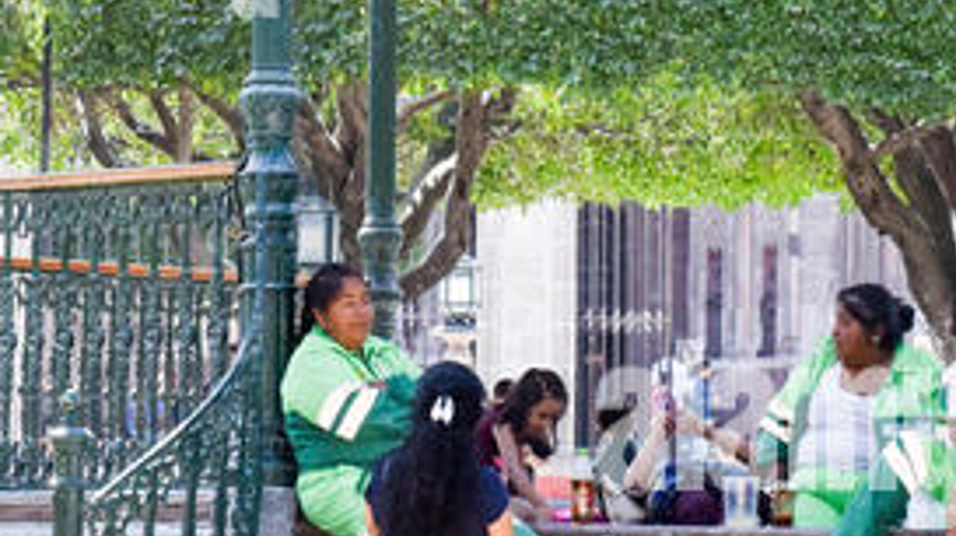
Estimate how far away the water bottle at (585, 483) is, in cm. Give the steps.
Edge pixels: (578, 452), (586, 523)
Actual span ≈ 32.9 cm
Span in the image = √((586 - 578)² + (523 - 452)²) = 71 px
Focal length ≈ 4080 px
Distance from the camera = focal length · actual span / span in the image = 4080 · 32.9 / 71 = 1890.6 cm
